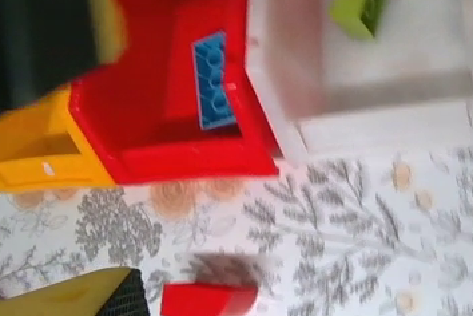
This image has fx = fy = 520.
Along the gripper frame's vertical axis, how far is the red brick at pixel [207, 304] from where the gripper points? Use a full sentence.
Seen from the wrist camera, the red brick at pixel [207, 304] sits off the gripper axis vertically, at 16.2 centimeters down.
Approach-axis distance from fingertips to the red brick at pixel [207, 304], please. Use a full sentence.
The axial distance from the jaws to the red brick at pixel [207, 304] is 14.5 centimeters.
